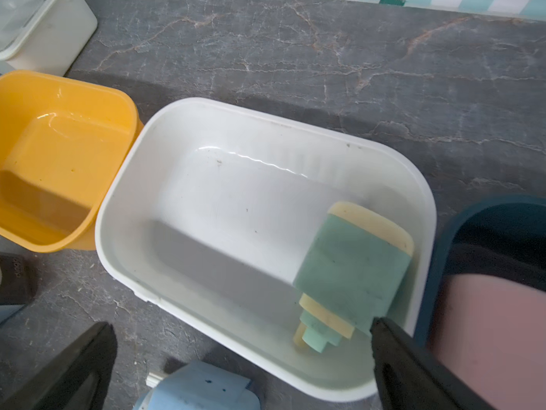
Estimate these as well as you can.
<question>Should you shift left or right to be lined up with the white bin near (231, 179)?</question>
<answer>left</answer>
<question>Work out how far the gripper fingertips are from the yellow bin near (30, 158). Use centimeters.</question>
<answer>approximately 40.4 centimeters</answer>
<question>How far does the hand have to reach forward to get level with the white bin near (231, 179) (centimeters)?</question>
<answer>approximately 19.7 centimeters</answer>
